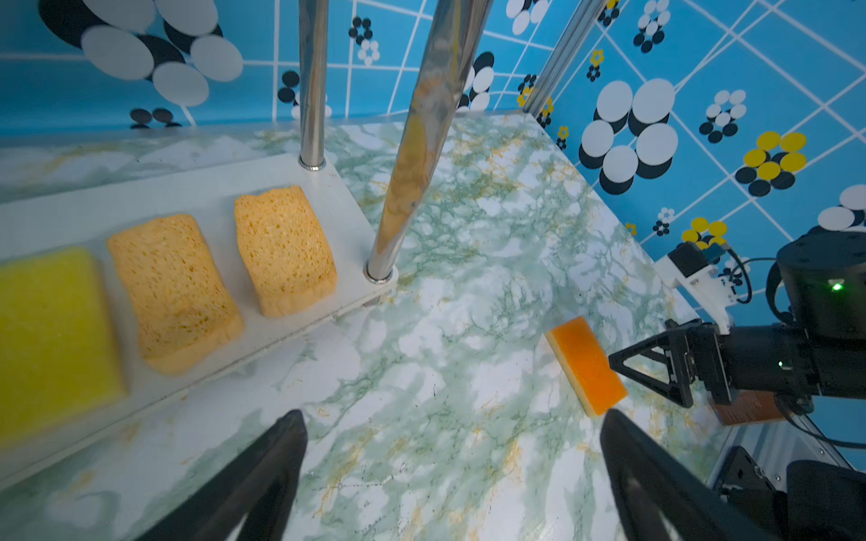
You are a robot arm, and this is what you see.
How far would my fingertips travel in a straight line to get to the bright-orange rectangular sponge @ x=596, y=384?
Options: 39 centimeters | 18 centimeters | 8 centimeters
39 centimeters

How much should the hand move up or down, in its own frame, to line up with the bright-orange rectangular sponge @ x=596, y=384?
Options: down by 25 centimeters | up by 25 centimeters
down by 25 centimeters

